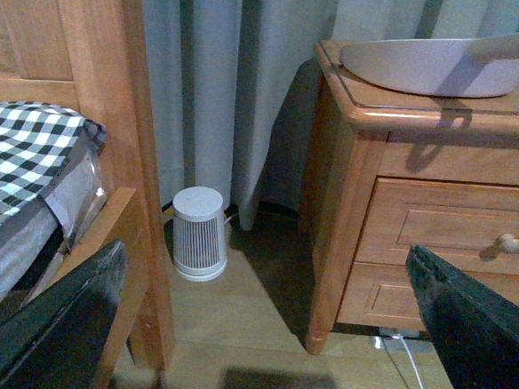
Left or right of the gripper: the checked pillow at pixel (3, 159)? Tell me briefly.
Going by the photo, left.
How far does the TCP still need to travel forward to reach the level of the checked pillow? Tell me briefly.
18.2 centimeters ahead.
